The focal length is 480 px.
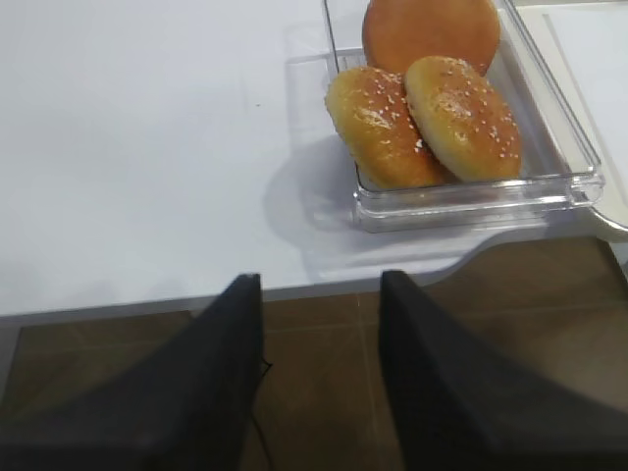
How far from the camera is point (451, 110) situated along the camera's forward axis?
0.255 metres

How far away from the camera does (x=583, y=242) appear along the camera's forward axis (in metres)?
1.205

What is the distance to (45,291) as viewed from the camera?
0.292m

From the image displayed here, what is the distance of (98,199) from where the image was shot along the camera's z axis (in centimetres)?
32.4

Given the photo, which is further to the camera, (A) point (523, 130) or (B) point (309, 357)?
(B) point (309, 357)

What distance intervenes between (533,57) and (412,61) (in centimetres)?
9.1

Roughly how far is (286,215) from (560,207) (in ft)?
0.534

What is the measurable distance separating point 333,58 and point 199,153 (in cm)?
13.4

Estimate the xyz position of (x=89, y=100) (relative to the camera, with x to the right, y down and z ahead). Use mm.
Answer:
(-174, -87, 375)

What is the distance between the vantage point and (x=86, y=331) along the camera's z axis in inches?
44.91

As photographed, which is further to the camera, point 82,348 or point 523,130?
point 82,348

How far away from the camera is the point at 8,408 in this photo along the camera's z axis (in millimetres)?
1065

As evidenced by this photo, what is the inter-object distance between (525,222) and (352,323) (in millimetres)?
864

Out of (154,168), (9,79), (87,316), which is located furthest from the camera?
(9,79)

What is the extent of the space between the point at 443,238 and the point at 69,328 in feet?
3.623

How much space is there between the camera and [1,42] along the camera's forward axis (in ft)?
1.369

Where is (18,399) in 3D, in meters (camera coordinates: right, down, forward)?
(-0.655, 0.412, 1.068)

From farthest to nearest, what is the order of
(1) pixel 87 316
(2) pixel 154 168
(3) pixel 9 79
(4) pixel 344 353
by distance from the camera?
(4) pixel 344 353 > (3) pixel 9 79 > (2) pixel 154 168 > (1) pixel 87 316

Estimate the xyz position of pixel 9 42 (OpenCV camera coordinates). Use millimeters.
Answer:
(-263, -147, 416)

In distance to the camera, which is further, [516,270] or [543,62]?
[516,270]

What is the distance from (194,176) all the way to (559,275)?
108.8 centimetres

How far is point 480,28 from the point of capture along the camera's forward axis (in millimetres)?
323

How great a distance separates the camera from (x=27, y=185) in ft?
1.092
